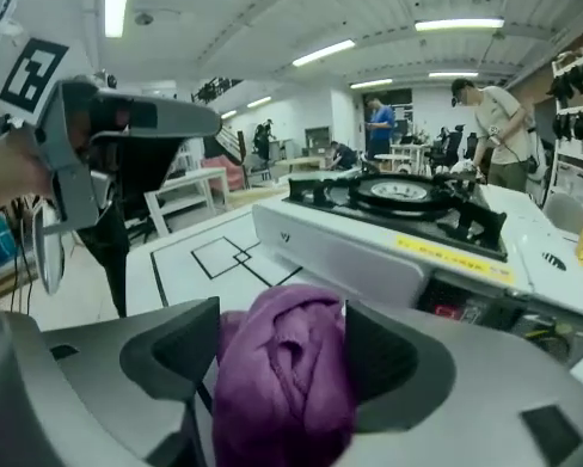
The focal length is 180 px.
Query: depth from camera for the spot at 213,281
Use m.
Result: 0.225 meters.
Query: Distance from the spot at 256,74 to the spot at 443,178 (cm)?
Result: 523.3 centimeters.
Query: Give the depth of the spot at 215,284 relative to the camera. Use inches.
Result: 8.6 inches.
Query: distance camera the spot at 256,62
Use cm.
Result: 300.9 centimeters.
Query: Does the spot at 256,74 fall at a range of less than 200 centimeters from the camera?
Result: Nope.
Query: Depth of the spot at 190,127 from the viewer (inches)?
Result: 4.8 inches.
